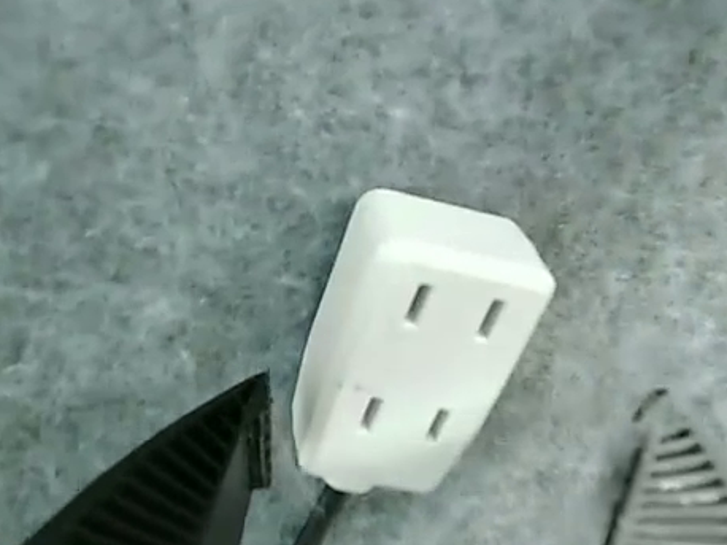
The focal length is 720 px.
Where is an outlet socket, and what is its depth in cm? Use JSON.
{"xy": [419, 336], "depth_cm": 10.8}
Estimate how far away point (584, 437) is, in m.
0.147
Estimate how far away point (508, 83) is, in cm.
11.2
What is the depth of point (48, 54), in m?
0.102
